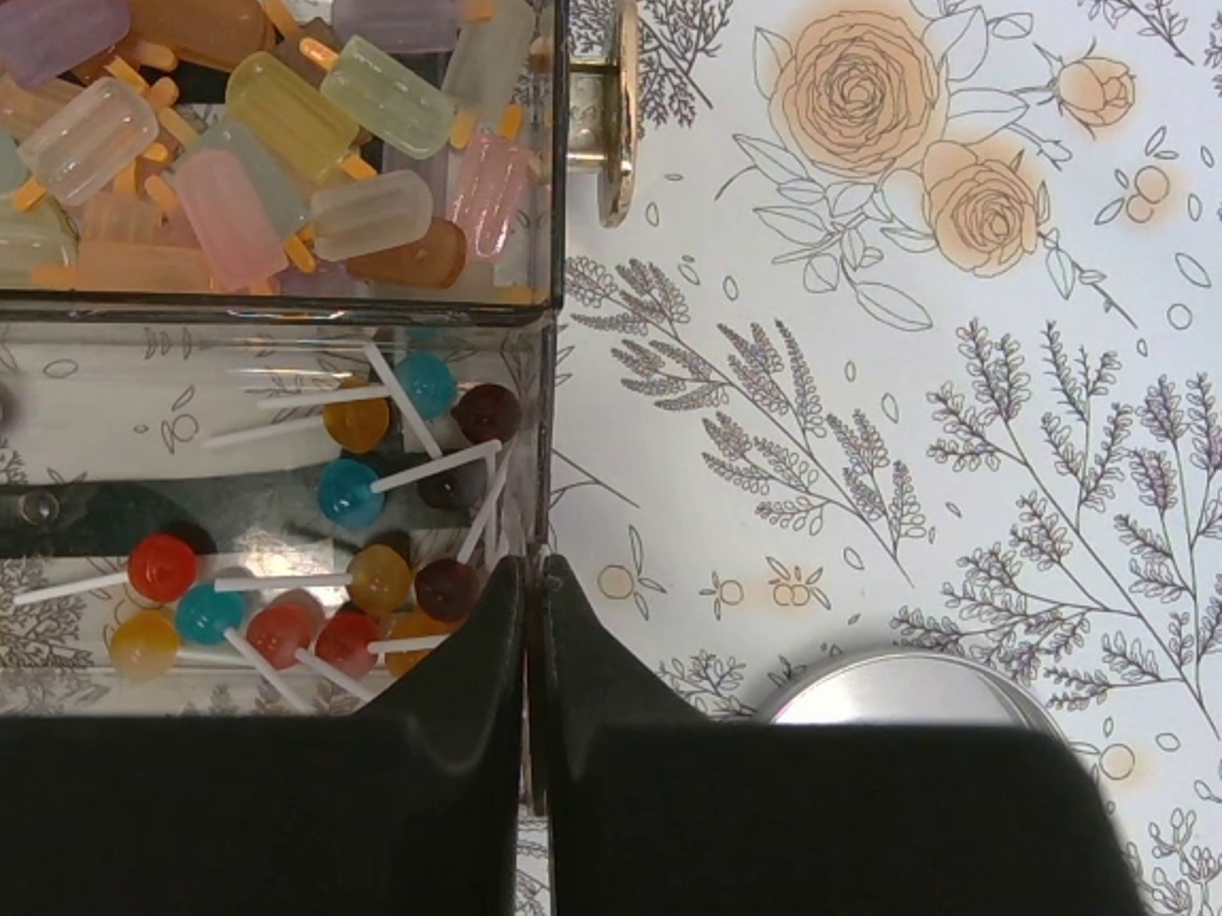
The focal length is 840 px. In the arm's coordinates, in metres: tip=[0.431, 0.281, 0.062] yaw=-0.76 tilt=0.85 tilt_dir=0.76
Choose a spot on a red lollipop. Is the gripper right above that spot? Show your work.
Red lollipop: at (162, 566)
Where the gripper would land: (529, 553)
Error right in the picture ~ -0.080 m
Error up in the picture ~ -0.003 m
Picture right, in the arm's axes = (cos(yaw), sin(yaw)) = (cos(-0.76), sin(-0.76)) = (0.725, -0.689)
Picture up, in the arm's axes = (-sin(yaw), cos(yaw)) = (0.689, 0.725)
Move = error right * picture right + error up * picture up = -0.080 * (0.725, -0.689) + (-0.003) * (0.689, 0.725) = (-0.060, 0.053) m
New position = tip + move = (0.431, 0.281) + (-0.060, 0.053) = (0.371, 0.334) m
Distance to move = sqrt((-0.060)**2 + 0.053**2) = 0.080 m
Lined up (within 0.02 m)? 0.080 >= 0.02, so no
